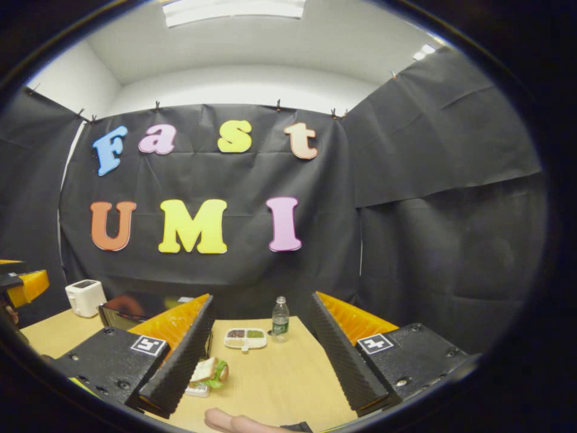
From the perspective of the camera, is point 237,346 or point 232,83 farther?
point 232,83

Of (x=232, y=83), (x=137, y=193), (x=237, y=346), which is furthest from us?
(x=232, y=83)

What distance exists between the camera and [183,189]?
0.819 metres

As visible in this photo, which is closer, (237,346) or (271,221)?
(237,346)

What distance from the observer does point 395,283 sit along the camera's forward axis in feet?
2.327

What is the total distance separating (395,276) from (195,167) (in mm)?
1099

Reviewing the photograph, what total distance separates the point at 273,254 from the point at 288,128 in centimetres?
77.4

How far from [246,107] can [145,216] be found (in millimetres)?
887

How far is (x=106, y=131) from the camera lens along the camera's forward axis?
631 millimetres

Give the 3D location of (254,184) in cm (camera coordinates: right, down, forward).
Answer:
(-16.1, -17.4, 91.2)

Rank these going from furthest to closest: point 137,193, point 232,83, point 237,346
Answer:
point 232,83
point 137,193
point 237,346

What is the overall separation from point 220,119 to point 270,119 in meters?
0.280

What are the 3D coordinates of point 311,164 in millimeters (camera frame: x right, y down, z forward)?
(127, -311, 991)

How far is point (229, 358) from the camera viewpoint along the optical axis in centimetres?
43.9

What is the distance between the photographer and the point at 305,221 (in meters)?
0.945

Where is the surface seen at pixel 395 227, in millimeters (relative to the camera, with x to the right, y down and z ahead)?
(472, 50, 748)

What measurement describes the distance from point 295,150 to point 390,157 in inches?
19.52

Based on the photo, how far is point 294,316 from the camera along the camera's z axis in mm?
877

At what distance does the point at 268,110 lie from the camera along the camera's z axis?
0.985 meters

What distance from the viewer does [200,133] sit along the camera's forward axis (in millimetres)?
864

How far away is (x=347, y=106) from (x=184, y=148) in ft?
3.773

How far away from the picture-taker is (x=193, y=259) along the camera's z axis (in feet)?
2.597
